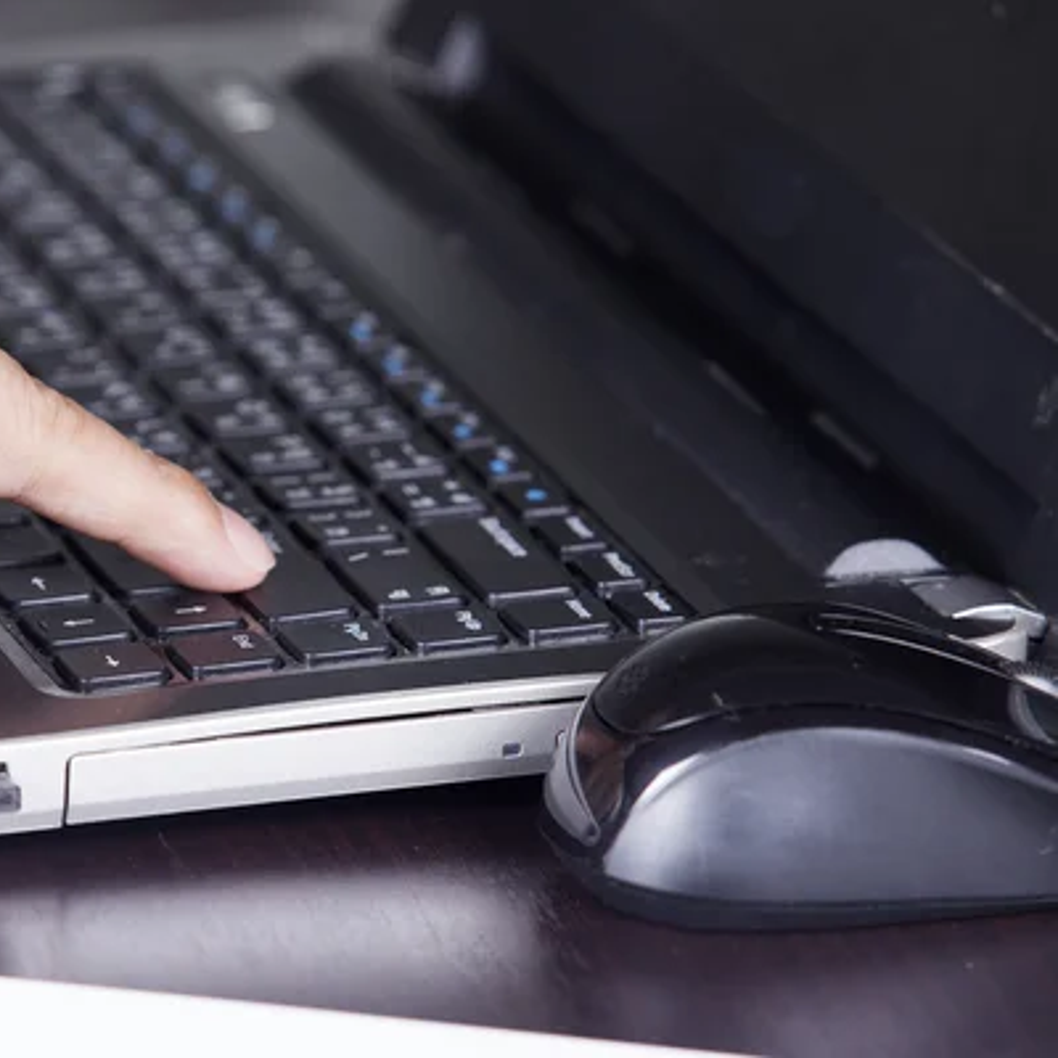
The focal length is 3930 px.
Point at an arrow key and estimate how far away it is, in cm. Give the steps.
Location: (186, 614)
Edges: (133, 614), (242, 614)
Apparent size = 242 - 133 = 109 px
Actual size ≈ 1.8 cm
Depth = focal length × actual size / apparent size = 3930 × 1.8 / 109 = 64.9 cm
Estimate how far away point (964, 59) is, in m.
0.710
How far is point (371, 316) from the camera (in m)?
0.764
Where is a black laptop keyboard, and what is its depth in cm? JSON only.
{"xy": [175, 379], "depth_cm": 73.2}
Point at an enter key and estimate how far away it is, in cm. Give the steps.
Location: (498, 559)
Edges: (424, 530), (569, 588)
Apparent size = √((569 - 424)² + (588 - 530)²) = 156 px
Actual size ≈ 2.6 cm
Depth = focal length × actual size / apparent size = 3930 × 2.6 / 156 = 65.5 cm
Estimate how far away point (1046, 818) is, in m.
0.594
